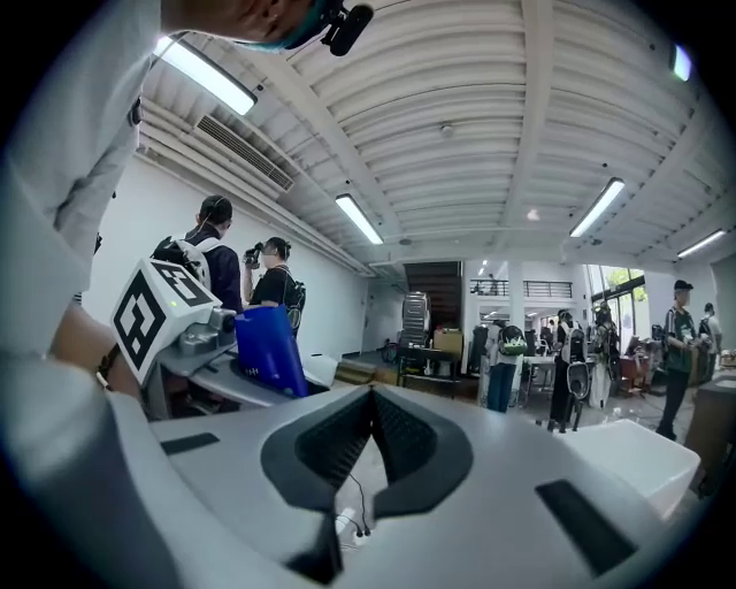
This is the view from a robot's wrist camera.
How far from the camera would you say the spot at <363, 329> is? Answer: approximately 5.2 meters
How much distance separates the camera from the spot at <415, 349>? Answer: approximately 2.8 meters
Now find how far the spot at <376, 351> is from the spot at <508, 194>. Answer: approximately 4.9 meters
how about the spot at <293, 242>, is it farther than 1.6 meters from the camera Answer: yes
